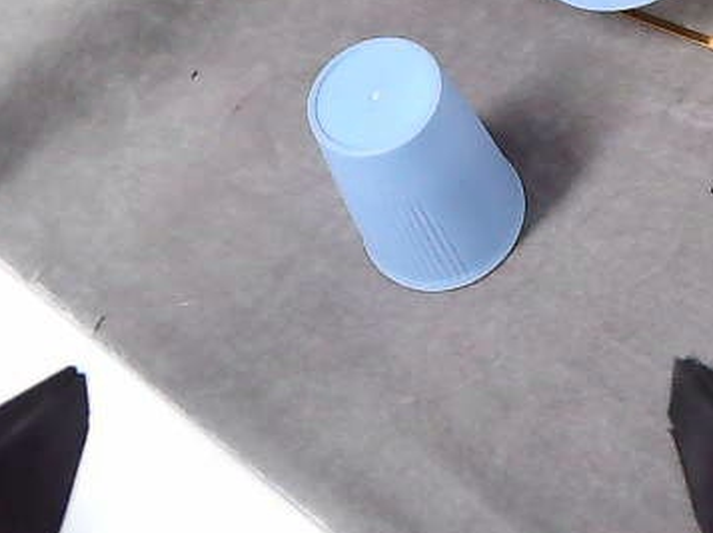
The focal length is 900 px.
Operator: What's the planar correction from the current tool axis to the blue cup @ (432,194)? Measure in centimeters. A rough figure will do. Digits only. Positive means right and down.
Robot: +2, +7
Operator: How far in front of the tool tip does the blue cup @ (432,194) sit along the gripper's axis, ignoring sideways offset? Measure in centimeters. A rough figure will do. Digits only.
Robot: 23
